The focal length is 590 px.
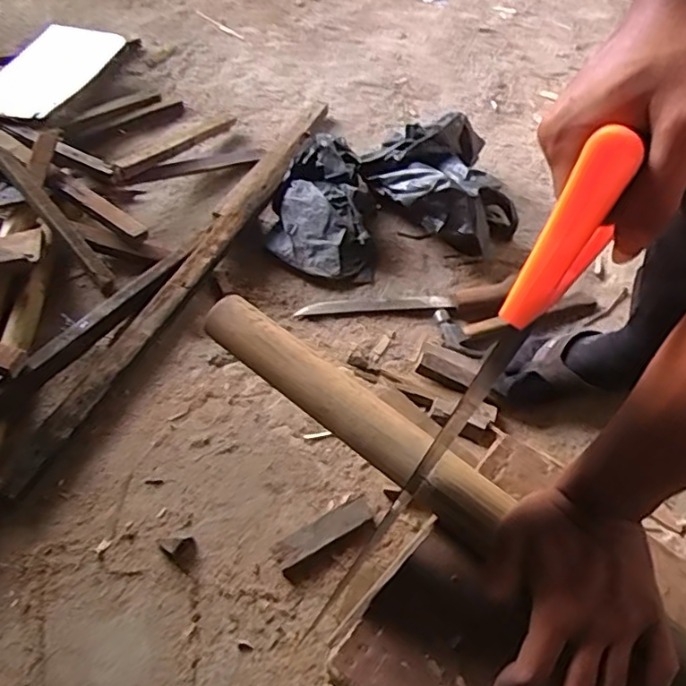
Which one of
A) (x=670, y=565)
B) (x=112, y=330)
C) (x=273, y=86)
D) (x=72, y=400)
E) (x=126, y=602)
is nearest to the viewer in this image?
(x=670, y=565)

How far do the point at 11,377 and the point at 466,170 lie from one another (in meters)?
0.725

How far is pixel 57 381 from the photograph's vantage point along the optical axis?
2.583 feet

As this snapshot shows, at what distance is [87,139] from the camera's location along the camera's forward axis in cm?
105.4

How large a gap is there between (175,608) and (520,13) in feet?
4.781

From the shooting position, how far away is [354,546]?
660 mm

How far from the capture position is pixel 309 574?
648 mm

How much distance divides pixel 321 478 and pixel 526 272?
0.483 metres

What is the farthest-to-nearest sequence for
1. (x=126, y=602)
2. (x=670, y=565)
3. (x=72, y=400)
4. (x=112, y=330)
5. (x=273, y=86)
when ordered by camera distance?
1. (x=273, y=86)
2. (x=112, y=330)
3. (x=72, y=400)
4. (x=126, y=602)
5. (x=670, y=565)

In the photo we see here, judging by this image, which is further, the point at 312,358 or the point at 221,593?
the point at 221,593

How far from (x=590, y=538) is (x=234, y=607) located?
412 millimetres

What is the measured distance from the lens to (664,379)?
0.277 meters

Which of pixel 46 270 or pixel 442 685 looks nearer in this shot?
pixel 442 685

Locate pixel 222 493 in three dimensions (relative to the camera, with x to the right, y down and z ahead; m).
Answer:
(-0.143, 0.180, 0.704)

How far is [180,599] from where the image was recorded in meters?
0.638

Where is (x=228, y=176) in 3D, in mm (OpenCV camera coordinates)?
(-210, -306, 1088)

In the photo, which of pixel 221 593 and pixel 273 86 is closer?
pixel 221 593

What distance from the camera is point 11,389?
72.7 centimetres

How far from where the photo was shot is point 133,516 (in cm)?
69.2

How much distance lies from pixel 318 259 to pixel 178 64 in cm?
71.9

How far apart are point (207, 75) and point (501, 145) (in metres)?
0.668

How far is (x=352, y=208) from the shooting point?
92.5 cm

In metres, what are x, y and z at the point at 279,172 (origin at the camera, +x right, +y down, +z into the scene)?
(-0.107, -0.288, 1.000)
